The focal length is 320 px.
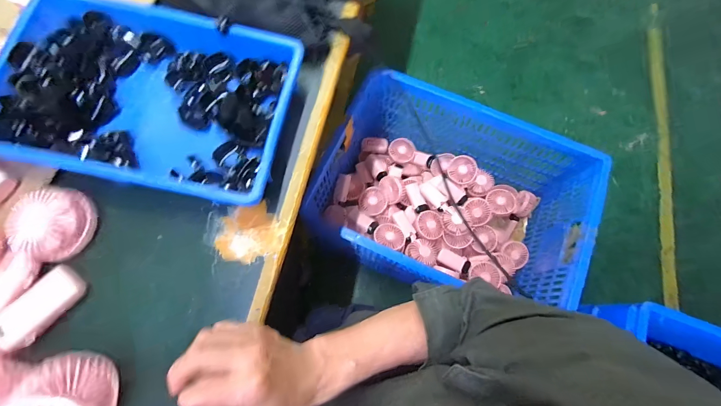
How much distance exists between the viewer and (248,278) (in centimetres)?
41.8

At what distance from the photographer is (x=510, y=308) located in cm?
33.6

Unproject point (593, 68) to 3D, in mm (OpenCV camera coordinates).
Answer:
(1061, -611, 1465)

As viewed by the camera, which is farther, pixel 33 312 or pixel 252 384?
pixel 33 312

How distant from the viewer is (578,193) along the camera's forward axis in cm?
87.2

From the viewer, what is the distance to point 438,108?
962mm

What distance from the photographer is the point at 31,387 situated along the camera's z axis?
31.2 centimetres

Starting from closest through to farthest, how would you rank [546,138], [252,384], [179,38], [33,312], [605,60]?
[252,384]
[33,312]
[179,38]
[546,138]
[605,60]

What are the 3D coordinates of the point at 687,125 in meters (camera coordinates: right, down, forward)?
(1.467, -0.347, 1.440)

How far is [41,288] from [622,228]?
1.550 metres

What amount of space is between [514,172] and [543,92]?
558 millimetres

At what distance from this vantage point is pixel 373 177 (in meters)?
1.075

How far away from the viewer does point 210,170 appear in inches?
17.18

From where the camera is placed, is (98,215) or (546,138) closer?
(98,215)

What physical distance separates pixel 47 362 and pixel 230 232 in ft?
0.717

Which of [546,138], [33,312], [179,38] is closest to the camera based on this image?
[33,312]

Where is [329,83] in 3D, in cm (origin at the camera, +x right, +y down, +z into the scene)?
(-5.0, -19.0, 51.2)

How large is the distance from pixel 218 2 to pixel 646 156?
5.159ft

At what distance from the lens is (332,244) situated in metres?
1.025

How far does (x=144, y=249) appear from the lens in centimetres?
42.8

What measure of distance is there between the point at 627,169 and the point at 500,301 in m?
1.305

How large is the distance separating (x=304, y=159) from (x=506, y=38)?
139.7cm

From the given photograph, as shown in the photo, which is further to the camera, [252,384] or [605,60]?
[605,60]
